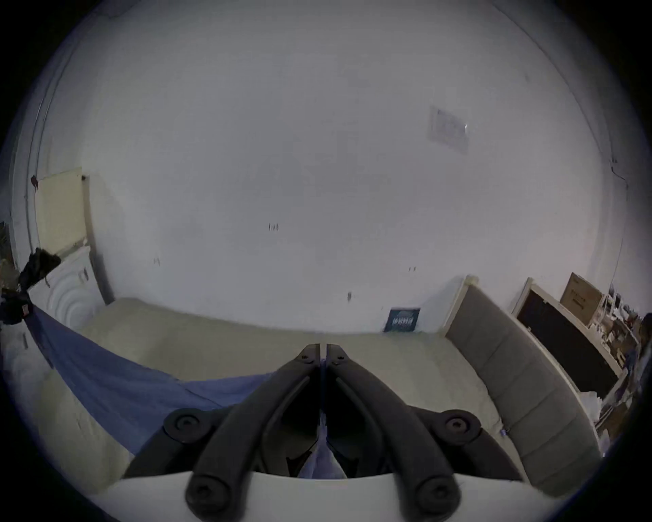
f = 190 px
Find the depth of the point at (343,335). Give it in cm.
It's roughly 91.3 cm from the lens.
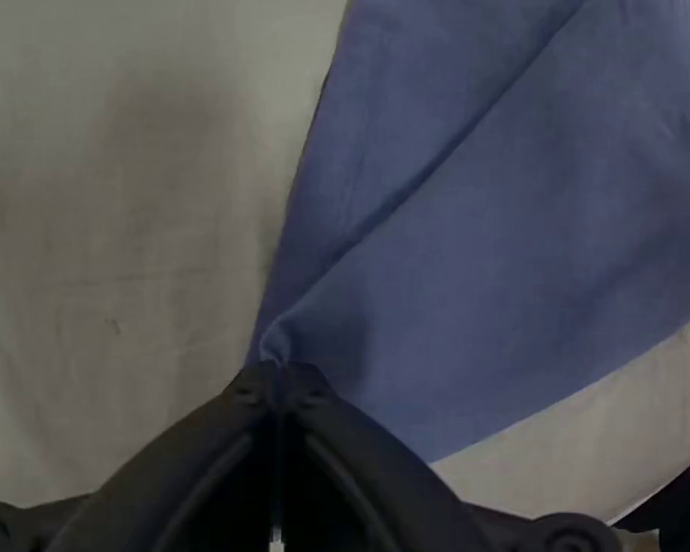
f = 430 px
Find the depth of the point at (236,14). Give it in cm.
It's roughly 15.3 cm from the lens.
